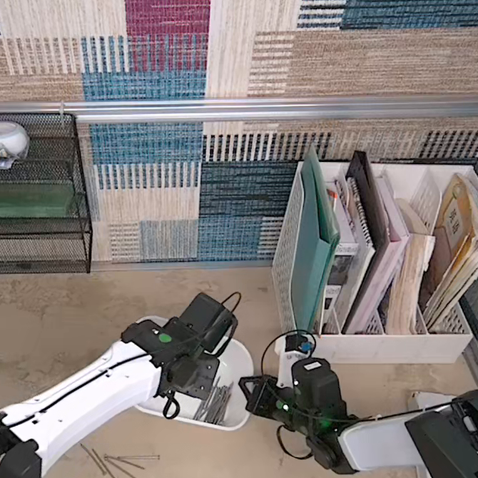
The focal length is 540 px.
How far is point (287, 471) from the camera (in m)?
0.925
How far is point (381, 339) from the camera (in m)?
0.994
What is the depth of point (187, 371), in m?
0.654
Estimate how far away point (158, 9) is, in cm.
84.0
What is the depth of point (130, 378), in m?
0.579
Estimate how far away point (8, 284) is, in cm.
120.4
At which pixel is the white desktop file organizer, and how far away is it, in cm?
(375, 264), 86.9 cm
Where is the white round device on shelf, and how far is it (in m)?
(6, 137), 0.899 m
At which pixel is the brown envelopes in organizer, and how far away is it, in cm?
(470, 237), 90.7 cm
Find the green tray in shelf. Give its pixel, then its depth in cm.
(1, 202), 96.3 cm
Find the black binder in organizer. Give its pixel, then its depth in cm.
(359, 173), 94.3 cm
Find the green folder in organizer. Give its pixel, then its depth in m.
(315, 241), 0.835 m
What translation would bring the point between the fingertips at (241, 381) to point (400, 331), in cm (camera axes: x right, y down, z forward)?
29.3, -9.0, 1.1
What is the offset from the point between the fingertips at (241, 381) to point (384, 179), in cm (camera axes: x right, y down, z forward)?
26.6, -36.9, 1.4
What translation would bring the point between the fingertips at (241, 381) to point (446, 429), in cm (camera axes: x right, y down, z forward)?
13.7, -0.5, -44.5
